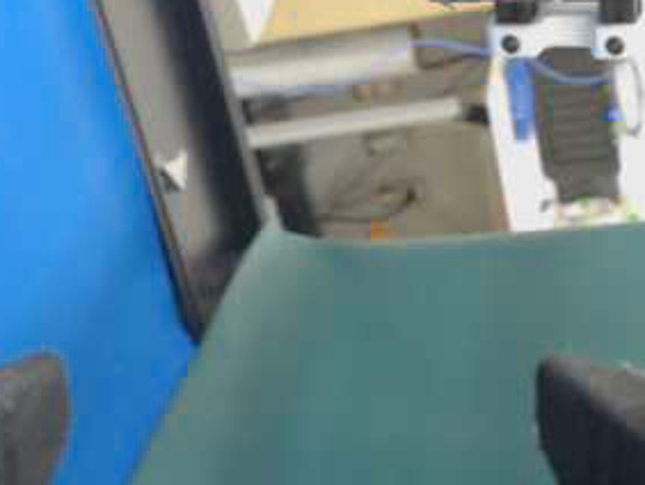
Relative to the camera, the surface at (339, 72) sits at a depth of 2.822 metres.
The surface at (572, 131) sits 2.657 metres from the camera.
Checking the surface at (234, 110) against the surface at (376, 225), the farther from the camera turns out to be the surface at (376, 225).
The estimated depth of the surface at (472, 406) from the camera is 0.828 metres.
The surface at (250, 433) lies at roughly 0.838 metres from the camera.
